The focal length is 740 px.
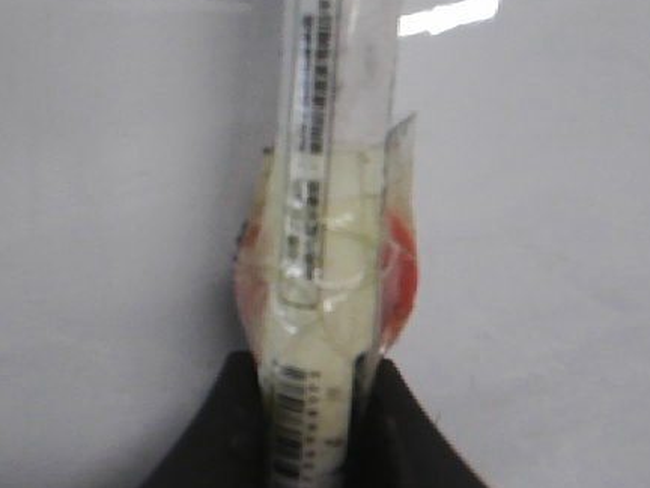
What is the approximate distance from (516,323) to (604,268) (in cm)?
2.0

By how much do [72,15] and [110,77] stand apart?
11mm

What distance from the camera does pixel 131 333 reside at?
0.138m

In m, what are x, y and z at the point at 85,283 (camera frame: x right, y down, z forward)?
(-0.043, 0.007, 0.134)

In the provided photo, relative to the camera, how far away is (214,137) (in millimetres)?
131

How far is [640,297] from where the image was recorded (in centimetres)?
15.4

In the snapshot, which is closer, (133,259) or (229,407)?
(229,407)

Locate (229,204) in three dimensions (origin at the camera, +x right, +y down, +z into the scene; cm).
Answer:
(-1.7, -0.7, 13.4)

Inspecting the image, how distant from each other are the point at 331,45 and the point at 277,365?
0.042 meters

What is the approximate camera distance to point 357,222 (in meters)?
0.094

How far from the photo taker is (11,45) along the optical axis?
12.1 cm

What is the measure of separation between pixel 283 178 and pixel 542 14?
0.224 feet

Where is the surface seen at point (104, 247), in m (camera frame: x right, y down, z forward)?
(-0.040, 0.001, 0.133)

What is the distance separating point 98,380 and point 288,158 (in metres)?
0.069

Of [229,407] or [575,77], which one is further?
[575,77]

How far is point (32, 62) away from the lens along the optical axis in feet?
0.401

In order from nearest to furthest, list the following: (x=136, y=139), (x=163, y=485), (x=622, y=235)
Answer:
(x=163, y=485) < (x=136, y=139) < (x=622, y=235)

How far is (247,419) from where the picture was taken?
93 millimetres

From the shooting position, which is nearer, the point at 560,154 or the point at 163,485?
the point at 163,485

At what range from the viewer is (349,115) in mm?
91

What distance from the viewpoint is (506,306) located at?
0.490 ft

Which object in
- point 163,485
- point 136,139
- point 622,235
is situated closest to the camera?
point 163,485

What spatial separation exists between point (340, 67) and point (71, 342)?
0.078 m
